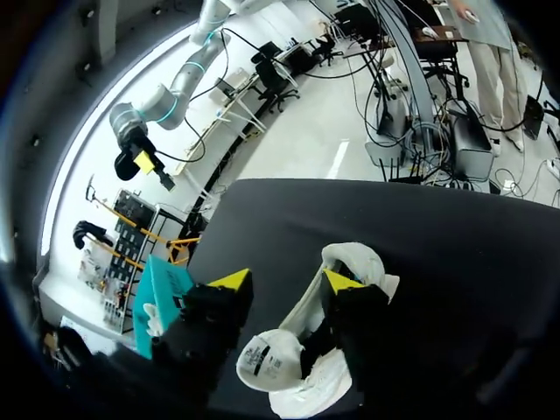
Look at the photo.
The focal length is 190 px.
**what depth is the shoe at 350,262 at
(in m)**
In camera coordinates, the shoe at 350,262 has a depth of 0.155 m.

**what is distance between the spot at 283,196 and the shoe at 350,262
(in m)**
Measured point to point, the spot at 283,196 and the shoe at 350,262 are 0.310 m apart.

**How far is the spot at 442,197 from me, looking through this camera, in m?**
Seen from the camera, the spot at 442,197 lies at a depth of 0.203 m.

